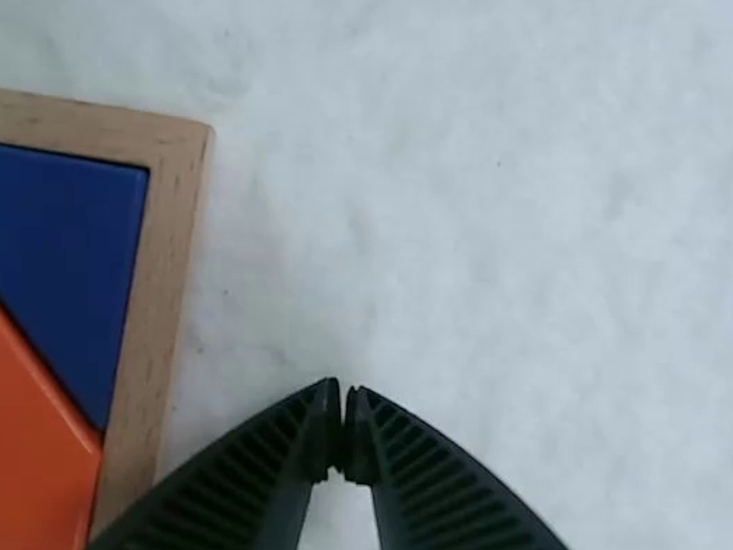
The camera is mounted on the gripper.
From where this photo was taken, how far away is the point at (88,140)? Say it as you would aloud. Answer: eleven centimetres
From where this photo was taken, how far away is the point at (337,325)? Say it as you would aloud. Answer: thirteen centimetres
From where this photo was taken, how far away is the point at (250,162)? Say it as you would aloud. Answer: twelve centimetres
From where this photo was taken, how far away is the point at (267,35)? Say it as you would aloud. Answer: twelve centimetres
